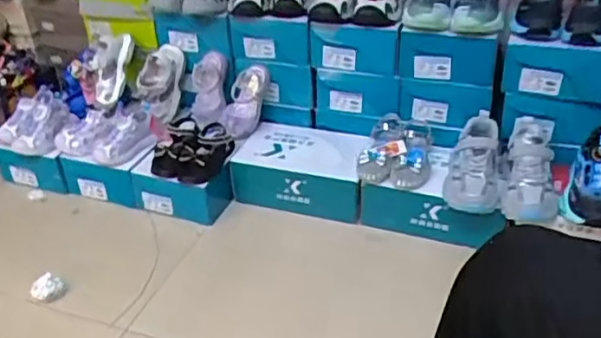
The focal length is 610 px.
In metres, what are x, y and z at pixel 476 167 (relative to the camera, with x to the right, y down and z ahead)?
(0.356, -0.003, 1.224)

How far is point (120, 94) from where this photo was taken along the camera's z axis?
1.619 metres

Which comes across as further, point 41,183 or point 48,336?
point 41,183

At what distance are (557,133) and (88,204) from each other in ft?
3.548

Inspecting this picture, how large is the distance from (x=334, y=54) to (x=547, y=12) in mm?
495

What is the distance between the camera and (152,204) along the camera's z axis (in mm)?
1540

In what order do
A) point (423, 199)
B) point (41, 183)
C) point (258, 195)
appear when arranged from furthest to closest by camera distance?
1. point (41, 183)
2. point (258, 195)
3. point (423, 199)

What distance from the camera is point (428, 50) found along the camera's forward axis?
1.338 metres

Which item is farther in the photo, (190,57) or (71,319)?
(190,57)

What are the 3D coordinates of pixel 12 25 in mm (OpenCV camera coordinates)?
(-880, -438, 1850)

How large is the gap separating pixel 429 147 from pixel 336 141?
0.830 ft

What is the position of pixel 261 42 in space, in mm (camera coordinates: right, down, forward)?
(-99, -318, 1526)

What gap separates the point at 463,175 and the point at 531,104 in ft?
0.687

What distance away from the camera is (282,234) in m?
1.402

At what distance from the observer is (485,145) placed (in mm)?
1250

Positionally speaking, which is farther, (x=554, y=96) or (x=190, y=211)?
(x=190, y=211)

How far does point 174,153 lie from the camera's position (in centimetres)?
144.2

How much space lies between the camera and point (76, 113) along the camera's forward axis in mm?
1701

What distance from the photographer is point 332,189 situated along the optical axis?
1383 millimetres

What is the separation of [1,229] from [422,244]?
3.428ft

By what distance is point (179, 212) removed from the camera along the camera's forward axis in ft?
4.971

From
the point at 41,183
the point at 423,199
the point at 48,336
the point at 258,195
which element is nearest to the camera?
the point at 48,336

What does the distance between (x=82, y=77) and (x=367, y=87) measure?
2.594 feet
